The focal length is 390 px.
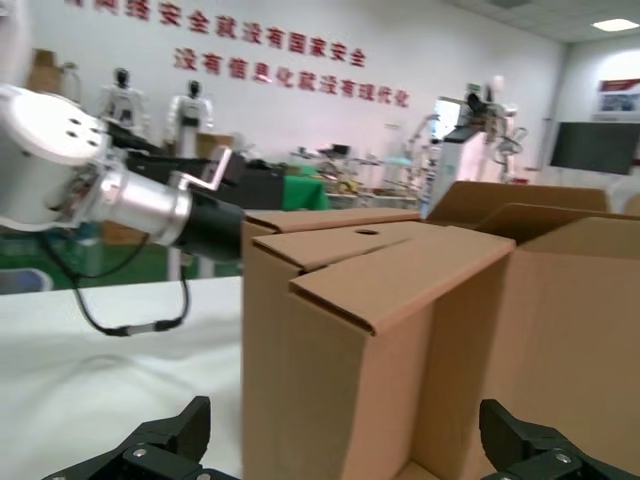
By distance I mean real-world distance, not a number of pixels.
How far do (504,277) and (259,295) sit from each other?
187 mm

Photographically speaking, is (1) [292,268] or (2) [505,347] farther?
(2) [505,347]

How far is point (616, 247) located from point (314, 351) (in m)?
0.245

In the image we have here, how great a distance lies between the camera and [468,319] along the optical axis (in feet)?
1.087

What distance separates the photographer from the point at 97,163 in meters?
0.378

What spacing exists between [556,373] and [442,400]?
0.099 metres

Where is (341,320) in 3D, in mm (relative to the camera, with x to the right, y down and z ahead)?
(9, 35, 176)

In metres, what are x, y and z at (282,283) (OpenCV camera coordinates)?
(-0.024, 0.025, 0.238)

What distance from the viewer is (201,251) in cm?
46.6

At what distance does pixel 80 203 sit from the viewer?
39.1cm

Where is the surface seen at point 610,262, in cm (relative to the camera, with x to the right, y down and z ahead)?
(21.5, 1.5, 29.0)

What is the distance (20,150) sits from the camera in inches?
13.24

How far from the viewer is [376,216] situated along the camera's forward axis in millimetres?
345

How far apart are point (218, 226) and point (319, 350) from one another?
0.302 meters

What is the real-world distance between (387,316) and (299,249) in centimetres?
8.9

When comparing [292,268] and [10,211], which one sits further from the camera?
[10,211]

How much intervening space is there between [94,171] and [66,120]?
5.1 centimetres

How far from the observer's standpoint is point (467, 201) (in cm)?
35.3

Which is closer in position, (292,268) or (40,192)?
(292,268)

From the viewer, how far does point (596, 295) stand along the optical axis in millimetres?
300

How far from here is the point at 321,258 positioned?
228mm
